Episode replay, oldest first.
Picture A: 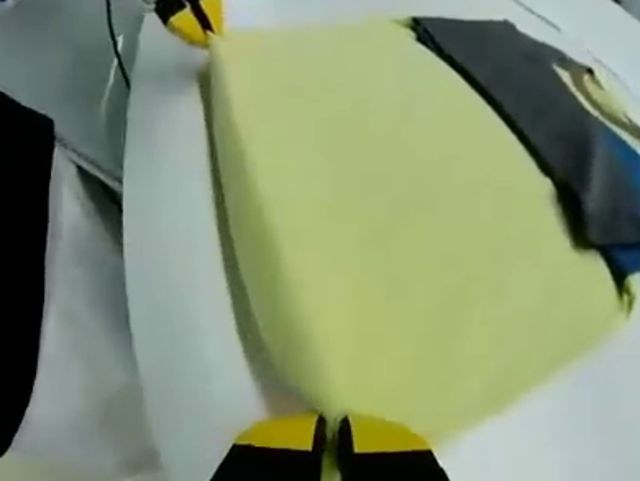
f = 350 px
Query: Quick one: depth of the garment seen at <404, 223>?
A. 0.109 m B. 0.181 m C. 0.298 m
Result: B. 0.181 m
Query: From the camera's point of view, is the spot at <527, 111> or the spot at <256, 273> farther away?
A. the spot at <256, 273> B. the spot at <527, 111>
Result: B. the spot at <527, 111>
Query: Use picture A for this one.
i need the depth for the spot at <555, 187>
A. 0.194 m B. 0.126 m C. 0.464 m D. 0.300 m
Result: A. 0.194 m
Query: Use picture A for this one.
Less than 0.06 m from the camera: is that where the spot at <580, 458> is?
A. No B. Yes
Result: A. No
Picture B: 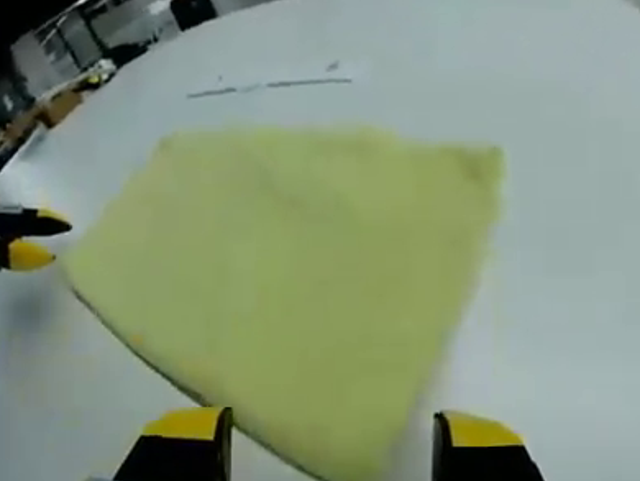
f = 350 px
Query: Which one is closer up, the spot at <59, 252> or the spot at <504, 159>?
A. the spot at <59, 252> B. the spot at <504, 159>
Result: B. the spot at <504, 159>
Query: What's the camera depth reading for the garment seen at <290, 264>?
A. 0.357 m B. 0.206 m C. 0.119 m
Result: B. 0.206 m
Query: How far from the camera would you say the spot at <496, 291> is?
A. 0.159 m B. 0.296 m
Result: A. 0.159 m
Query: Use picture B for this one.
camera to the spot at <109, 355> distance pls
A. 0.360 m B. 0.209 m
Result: B. 0.209 m
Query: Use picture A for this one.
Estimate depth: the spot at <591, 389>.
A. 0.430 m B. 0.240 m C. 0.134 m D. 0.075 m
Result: C. 0.134 m
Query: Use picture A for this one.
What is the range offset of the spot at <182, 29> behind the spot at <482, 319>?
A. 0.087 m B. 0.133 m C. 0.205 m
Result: A. 0.087 m
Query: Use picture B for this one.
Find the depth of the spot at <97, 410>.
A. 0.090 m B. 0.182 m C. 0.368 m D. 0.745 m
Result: B. 0.182 m
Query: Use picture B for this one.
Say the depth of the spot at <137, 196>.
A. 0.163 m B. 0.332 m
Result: B. 0.332 m
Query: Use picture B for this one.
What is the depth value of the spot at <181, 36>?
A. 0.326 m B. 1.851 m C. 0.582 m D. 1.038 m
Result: D. 1.038 m
